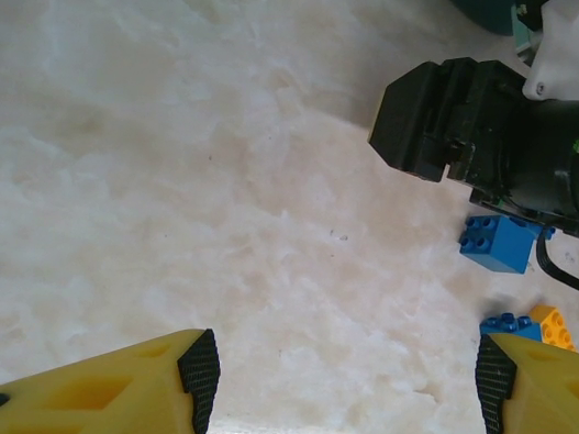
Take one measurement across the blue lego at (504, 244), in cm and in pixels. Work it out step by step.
Real size ~ 5.0 cm
Endpoints: (464, 231), (530, 253)
Size in the image = sqrt((530 - 464)**2 + (253 - 231)**2) = 70 px
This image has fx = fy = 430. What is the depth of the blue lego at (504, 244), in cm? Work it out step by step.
Depth = focal length * real size / size in the image = 430 * 5.0 / 70 = 30.7 cm
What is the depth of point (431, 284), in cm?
31.9
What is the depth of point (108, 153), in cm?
22.9
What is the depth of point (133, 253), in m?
0.231
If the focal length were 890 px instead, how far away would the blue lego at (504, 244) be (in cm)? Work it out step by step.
Depth = focal length * real size / size in the image = 890 * 5.0 / 70 = 63.6 cm
